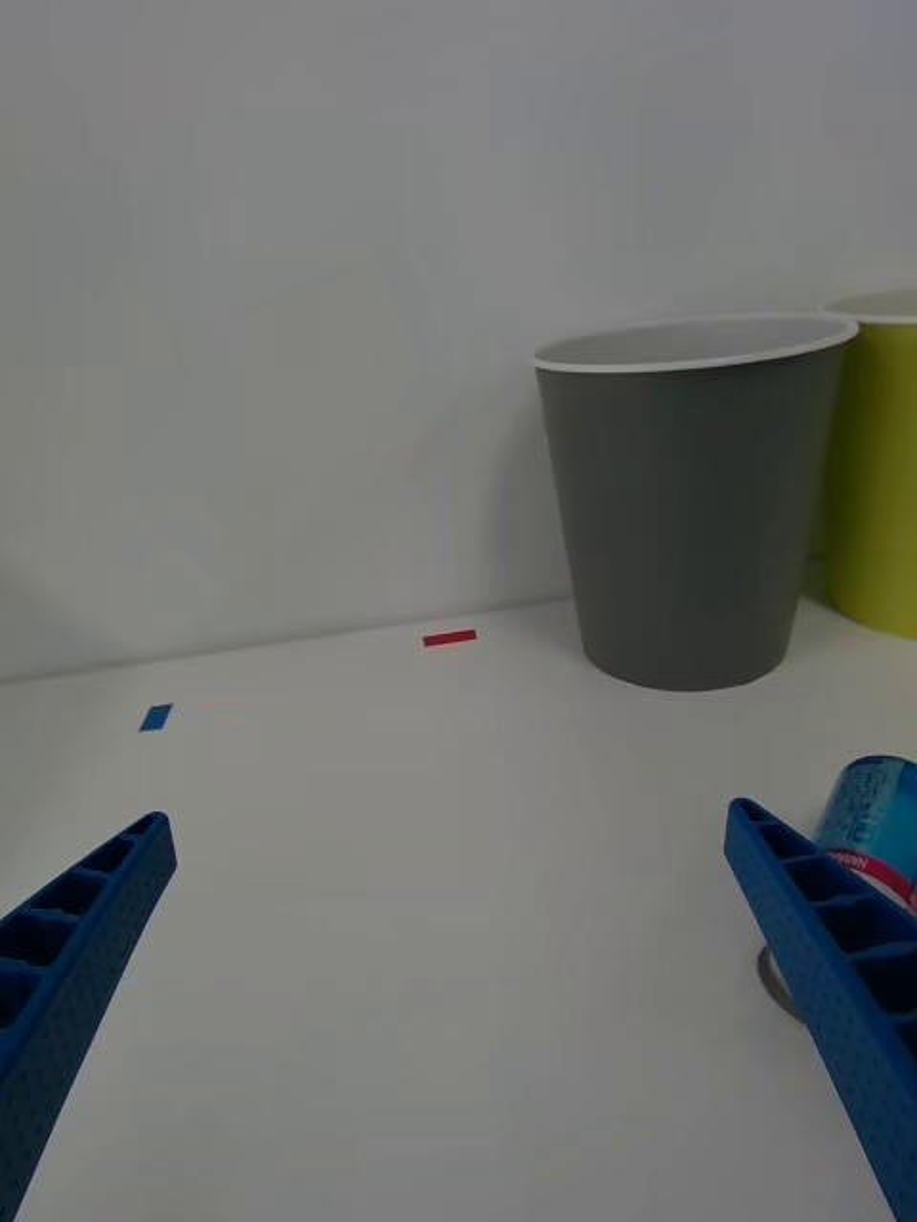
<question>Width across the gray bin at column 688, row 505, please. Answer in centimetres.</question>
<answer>Approximately 17.3 centimetres.</answer>
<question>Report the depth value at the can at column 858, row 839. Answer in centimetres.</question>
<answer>Approximately 32.4 centimetres.</answer>
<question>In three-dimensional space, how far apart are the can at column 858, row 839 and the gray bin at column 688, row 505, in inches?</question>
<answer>Approximately 8.5 inches.</answer>
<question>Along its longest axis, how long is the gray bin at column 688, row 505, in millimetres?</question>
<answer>Approximately 282 millimetres.</answer>
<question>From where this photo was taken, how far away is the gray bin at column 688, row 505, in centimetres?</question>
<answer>Approximately 45.9 centimetres.</answer>
